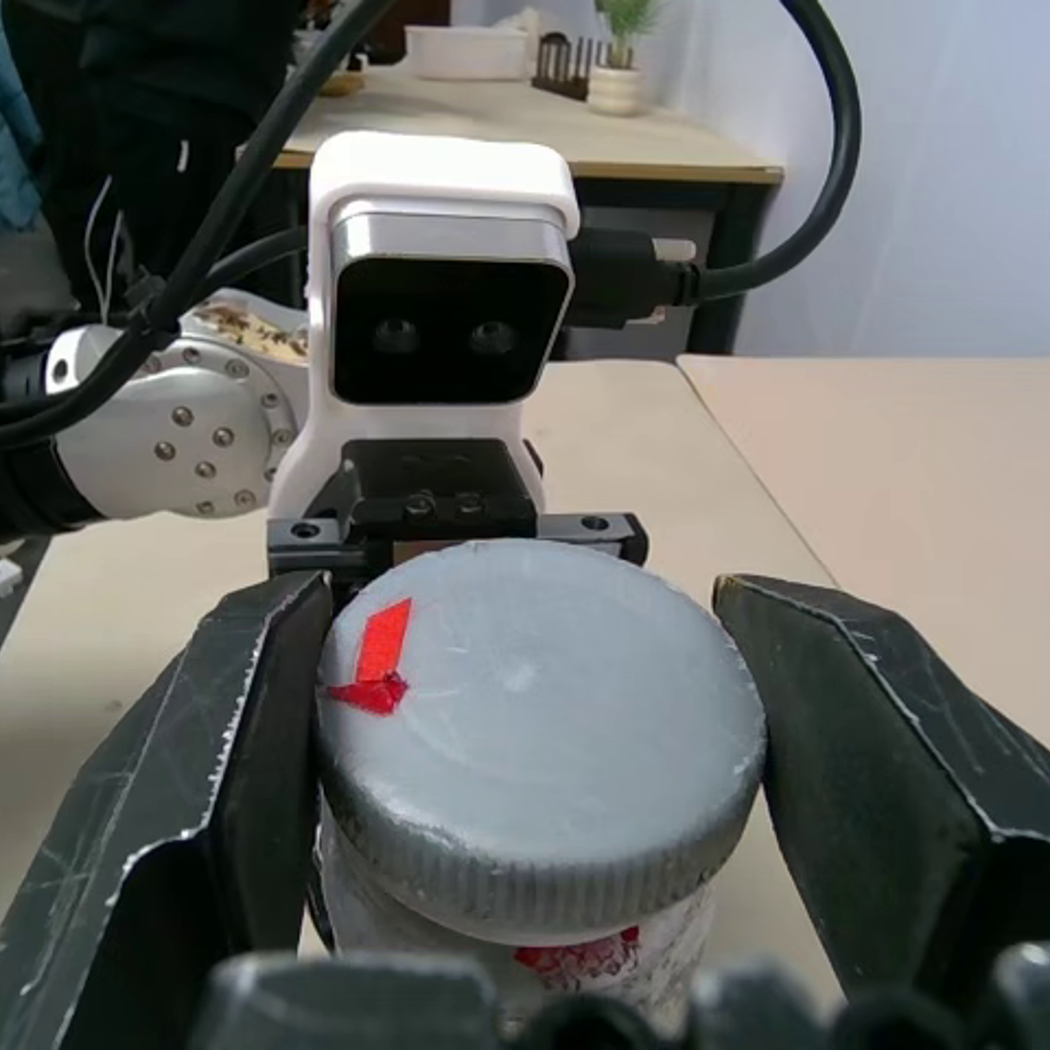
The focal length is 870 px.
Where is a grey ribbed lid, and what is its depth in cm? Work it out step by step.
Position in the image: (556, 782)
Opposite edges: (320, 741), (764, 741)
Span in pixels = 764 - 320 = 444 px
Actual span: about 4.3 cm
Depth = focal length * actual span / span in pixels = 870 * 4.3 / 444 = 8.4 cm
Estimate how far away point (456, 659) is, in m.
0.090
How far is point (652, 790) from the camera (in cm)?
7.8
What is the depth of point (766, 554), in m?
0.447
